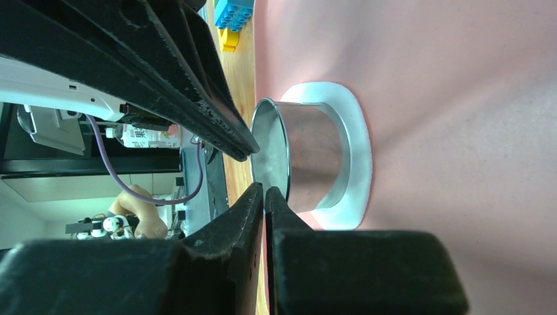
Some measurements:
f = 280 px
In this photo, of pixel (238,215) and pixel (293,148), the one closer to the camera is pixel (238,215).
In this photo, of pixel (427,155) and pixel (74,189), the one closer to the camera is pixel (427,155).
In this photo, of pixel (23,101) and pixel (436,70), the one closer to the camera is pixel (436,70).
